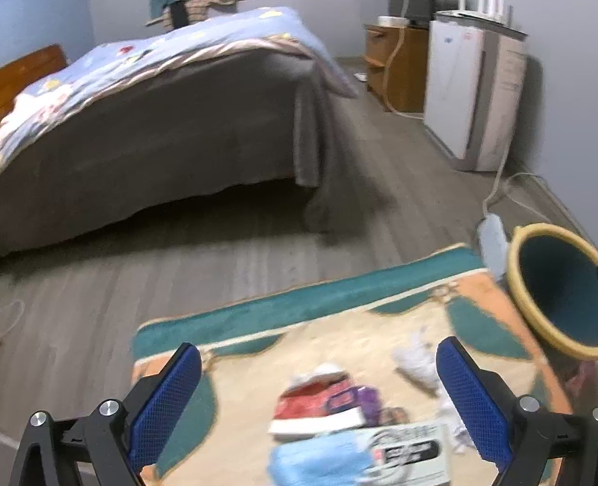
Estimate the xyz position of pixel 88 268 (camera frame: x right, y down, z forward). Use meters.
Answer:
(-0.726, 0.072, 0.822)

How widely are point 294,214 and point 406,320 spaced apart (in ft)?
1.937

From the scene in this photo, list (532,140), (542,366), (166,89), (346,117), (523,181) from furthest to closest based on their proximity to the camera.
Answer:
(346,117), (523,181), (532,140), (166,89), (542,366)

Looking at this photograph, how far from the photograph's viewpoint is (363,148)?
1.161 meters

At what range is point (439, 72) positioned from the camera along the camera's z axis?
0.954m

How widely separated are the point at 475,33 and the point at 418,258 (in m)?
0.761

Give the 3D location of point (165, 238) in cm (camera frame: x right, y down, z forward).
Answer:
(-42.3, -1.7, 86.8)

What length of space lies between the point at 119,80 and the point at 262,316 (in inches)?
28.54

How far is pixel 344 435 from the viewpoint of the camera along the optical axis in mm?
195

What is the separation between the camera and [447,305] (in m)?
0.339

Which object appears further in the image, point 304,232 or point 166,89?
point 304,232

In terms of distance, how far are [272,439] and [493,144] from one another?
1161 millimetres

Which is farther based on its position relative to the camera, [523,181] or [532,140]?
[523,181]

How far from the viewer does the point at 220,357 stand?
32.7 cm

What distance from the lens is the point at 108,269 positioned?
805mm

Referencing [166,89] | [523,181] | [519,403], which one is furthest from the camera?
[523,181]

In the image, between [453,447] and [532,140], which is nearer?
[453,447]

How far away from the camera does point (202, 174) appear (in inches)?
29.16

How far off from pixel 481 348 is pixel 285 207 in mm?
714

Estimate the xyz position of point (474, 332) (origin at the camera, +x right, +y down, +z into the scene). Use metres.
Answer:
(0.216, 0.109, 0.306)

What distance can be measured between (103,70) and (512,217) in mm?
1408

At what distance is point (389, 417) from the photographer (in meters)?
0.261

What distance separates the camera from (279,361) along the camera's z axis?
0.322 meters
